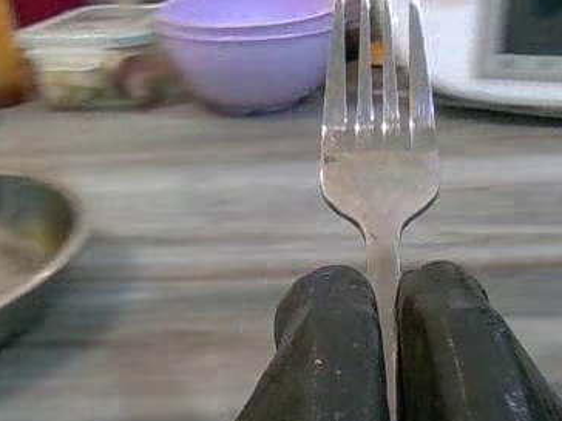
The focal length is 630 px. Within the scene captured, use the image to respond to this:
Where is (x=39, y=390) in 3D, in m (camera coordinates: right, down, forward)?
(-0.081, 0.061, 0.213)

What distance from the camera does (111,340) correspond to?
0.24 meters

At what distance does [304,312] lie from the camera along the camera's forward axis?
8.0 centimetres

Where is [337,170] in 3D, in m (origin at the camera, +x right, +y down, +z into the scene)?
(0.011, -0.008, 0.127)

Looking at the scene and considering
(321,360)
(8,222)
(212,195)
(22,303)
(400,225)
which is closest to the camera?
(321,360)

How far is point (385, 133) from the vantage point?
13.1cm

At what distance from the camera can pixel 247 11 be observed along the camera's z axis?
518 millimetres

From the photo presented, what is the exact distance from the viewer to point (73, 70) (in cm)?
48.5

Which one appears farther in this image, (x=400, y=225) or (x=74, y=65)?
(x=74, y=65)

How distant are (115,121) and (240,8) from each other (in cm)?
13.7

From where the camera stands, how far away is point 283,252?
29.0 centimetres

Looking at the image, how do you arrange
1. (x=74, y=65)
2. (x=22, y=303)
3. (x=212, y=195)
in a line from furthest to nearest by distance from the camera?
(x=74, y=65) > (x=212, y=195) > (x=22, y=303)

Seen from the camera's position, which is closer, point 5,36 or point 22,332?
point 22,332

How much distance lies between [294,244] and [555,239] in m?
0.12

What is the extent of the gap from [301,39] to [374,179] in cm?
32.9

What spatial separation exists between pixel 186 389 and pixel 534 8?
14.01 inches

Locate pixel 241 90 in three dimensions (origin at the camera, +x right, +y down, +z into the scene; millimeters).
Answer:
(-27, -84, 451)

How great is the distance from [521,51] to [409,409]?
400mm

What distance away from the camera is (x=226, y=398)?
204 millimetres

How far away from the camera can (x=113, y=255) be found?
291 mm

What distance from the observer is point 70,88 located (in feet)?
1.62

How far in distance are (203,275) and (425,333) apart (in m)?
0.21

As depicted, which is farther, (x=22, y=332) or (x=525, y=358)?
(x=22, y=332)
